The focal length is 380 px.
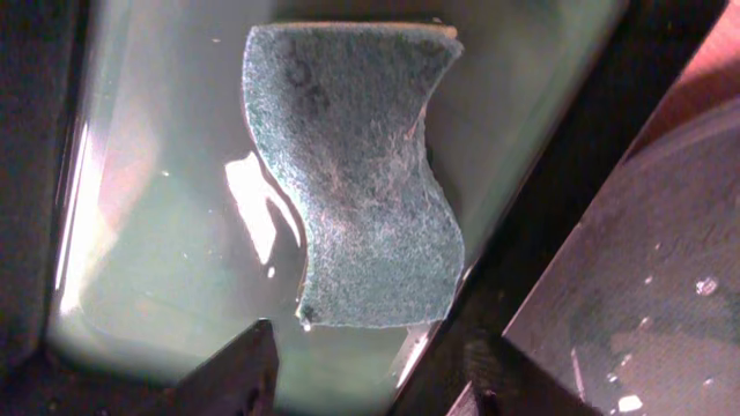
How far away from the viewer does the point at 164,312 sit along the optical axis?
181 millimetres

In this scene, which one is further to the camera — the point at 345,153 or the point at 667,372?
the point at 667,372

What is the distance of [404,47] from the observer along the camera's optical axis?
117 millimetres

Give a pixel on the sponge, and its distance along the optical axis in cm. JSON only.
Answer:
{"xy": [360, 173], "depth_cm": 13.2}

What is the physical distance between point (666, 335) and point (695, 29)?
179mm

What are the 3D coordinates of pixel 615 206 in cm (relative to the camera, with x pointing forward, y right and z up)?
(17.9, 11.7, 0.1)

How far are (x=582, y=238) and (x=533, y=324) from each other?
0.176 feet

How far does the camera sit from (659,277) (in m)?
0.200

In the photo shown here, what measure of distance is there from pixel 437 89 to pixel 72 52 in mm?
136

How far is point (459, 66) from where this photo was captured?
0.493 ft

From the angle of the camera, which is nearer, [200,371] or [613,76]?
[200,371]

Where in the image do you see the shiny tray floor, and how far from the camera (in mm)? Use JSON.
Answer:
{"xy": [162, 231], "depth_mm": 165}

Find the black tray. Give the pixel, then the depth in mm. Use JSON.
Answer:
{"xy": [648, 288], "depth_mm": 202}

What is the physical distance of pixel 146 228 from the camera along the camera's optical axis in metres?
0.163

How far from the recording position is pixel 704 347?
225mm

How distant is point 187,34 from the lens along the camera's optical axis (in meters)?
0.135

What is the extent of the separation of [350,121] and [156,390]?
18.0cm

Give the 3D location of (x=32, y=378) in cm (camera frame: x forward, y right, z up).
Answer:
(18.1, -16.5, -8.3)

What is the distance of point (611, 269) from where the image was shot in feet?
0.636
